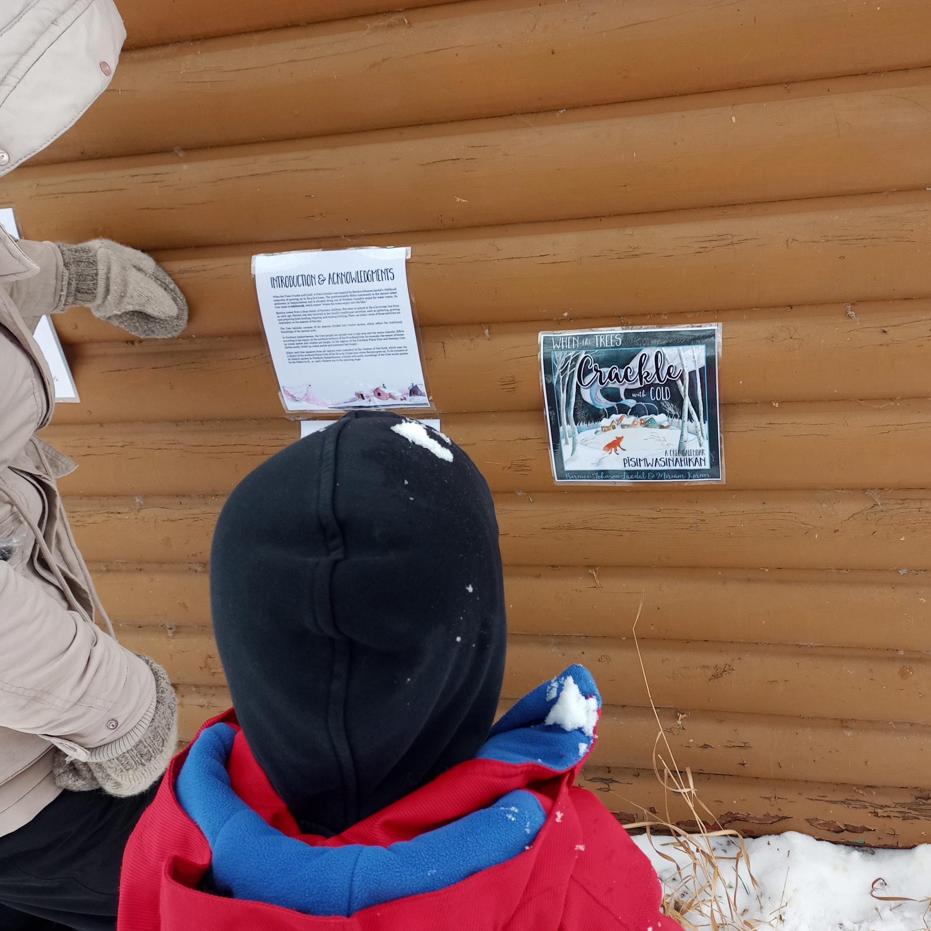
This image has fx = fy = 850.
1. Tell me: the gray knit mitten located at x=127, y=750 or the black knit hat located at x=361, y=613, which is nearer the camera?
the black knit hat
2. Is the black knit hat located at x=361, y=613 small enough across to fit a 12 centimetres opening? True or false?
false
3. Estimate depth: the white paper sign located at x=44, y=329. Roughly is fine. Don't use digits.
one hundred fifteen centimetres
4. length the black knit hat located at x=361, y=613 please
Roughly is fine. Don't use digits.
twenty-seven centimetres
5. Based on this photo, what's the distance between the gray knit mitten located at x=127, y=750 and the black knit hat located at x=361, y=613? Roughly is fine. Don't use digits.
forty-seven centimetres
